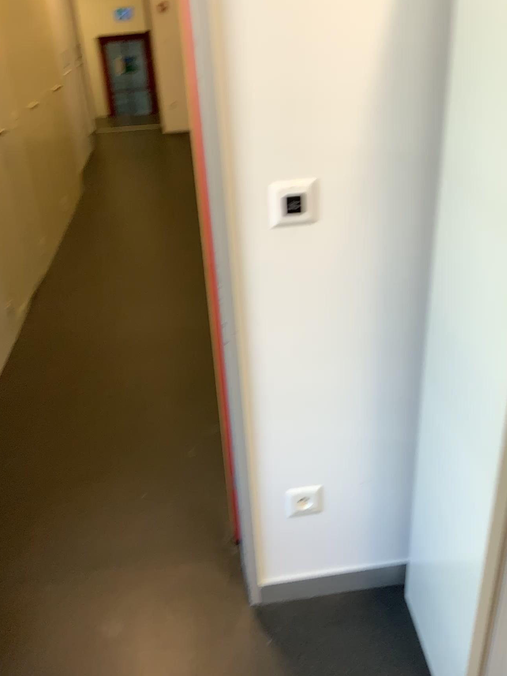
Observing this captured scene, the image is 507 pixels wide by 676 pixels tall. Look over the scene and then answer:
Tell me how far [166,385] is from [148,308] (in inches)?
33.7

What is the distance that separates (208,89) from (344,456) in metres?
0.94

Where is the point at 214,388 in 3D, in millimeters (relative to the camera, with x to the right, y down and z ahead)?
(-166, 212, 2657)

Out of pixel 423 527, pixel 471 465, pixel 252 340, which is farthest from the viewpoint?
pixel 423 527

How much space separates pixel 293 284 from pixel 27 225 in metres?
2.88

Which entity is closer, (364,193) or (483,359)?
(483,359)

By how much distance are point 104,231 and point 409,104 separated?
13.0 feet

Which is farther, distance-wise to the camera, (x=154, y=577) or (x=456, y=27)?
(x=154, y=577)

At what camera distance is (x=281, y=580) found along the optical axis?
1.78 meters

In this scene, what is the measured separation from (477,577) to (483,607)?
83 millimetres

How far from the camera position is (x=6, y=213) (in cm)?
337

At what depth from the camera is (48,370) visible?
3.03 meters

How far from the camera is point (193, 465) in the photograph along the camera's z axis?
235 cm

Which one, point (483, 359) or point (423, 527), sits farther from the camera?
point (423, 527)

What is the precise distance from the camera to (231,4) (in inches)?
42.9

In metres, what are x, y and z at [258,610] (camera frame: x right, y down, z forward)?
(0.01, 0.76, 1.77)

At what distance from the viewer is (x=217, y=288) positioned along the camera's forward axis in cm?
140

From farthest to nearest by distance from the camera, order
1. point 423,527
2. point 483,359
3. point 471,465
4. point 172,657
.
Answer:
point 172,657, point 423,527, point 471,465, point 483,359

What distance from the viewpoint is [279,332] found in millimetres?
1418

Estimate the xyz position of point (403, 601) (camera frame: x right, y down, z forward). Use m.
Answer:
(0.42, 0.73, 1.76)

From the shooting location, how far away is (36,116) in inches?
169

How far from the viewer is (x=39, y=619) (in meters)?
1.79

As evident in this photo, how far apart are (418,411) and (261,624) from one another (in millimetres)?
743
